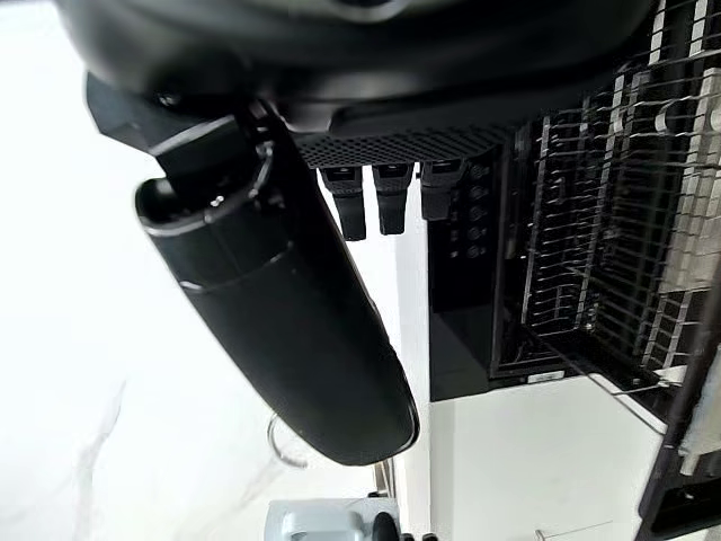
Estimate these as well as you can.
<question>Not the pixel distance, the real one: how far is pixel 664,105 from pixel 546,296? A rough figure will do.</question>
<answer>0.27 meters</answer>
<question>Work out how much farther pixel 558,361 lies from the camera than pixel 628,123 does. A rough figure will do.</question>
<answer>0.07 meters</answer>
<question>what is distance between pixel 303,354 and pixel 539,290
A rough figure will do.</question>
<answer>0.52 meters</answer>
